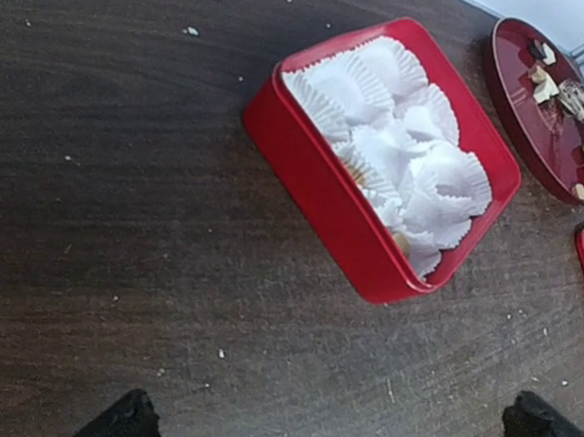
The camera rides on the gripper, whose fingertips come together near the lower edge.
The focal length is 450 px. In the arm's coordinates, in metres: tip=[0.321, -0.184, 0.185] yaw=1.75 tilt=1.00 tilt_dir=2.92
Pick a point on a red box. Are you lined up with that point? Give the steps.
Red box: pixel (303, 160)
Where the gripper would land if it went straight down: (174, 398)
Offset right in the picture ≈ 0.059 m
Offset up in the picture ≈ 0.153 m
Picture right, in the arm's axes = (cos(yaw), sin(yaw)) = (cos(1.75), sin(1.75)) = (-0.178, 0.984)
Picture up, in the arm's axes = (-sin(yaw), cos(yaw)) = (-0.984, -0.178)
Move = offset right × picture right + offset up × picture up = 0.059 × (-0.178, 0.984) + 0.153 × (-0.984, -0.178) = (-0.161, 0.031) m
Goal = tip + move = (0.321, -0.184) + (-0.161, 0.031) = (0.160, -0.153) m
Length of the move = √((-0.161)² + 0.031²) = 0.164 m
Lined up (within 0.02 m)? 0.164 ≥ 0.02, so no
